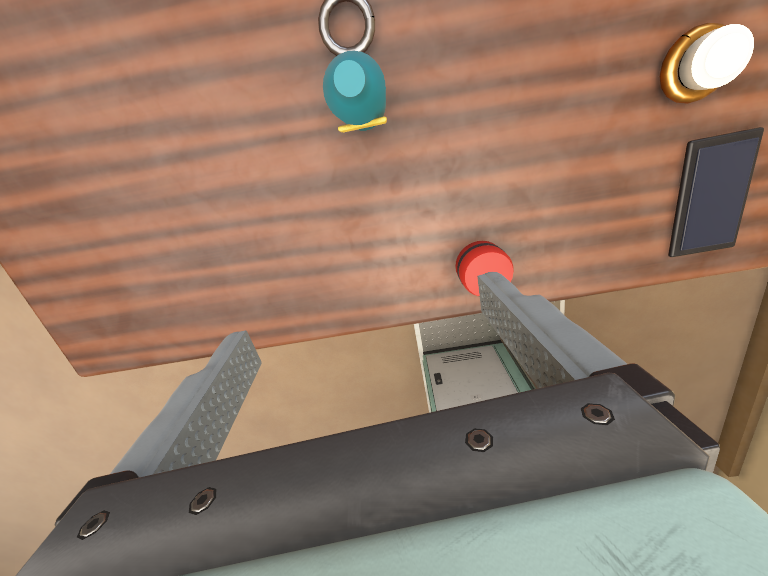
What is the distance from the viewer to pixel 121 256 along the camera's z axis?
479 millimetres

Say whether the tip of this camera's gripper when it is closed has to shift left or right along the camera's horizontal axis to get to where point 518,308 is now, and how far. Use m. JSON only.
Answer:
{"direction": "right", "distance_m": 0.057}

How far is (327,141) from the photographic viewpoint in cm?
41.4

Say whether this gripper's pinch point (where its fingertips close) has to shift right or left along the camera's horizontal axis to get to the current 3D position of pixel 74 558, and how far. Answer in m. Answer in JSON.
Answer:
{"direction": "left", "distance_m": 0.042}

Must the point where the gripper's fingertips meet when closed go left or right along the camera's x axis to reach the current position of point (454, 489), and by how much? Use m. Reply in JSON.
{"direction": "right", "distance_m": 0.020}

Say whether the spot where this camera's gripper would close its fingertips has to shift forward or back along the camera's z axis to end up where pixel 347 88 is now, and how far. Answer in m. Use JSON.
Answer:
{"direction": "forward", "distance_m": 0.112}

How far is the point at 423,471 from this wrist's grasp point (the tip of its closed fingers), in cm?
10.2

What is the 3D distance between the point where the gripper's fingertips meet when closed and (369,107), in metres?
0.234

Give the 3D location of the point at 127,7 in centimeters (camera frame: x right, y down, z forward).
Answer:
(-29.4, -32.1, 36.1)

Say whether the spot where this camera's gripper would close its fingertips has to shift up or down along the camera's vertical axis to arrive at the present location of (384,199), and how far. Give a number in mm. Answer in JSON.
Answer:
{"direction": "up", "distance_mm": 140}

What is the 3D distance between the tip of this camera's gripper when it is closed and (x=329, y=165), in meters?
0.335

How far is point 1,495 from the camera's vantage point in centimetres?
190.3

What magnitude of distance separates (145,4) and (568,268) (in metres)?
0.638

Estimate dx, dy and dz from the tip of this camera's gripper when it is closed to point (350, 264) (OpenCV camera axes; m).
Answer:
(-0.042, -0.051, 0.329)

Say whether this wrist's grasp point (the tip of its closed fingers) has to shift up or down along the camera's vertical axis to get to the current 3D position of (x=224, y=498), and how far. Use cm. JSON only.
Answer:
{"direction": "down", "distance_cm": 2.2}

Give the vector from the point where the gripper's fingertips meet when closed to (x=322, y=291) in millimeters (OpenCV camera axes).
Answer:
(-88, -10, 348)

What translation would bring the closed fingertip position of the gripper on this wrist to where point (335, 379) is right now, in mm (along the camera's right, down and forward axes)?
(-228, 431, 1391)

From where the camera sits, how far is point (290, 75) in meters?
0.386

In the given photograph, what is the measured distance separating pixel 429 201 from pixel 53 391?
7.101ft

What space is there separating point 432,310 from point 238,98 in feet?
1.298
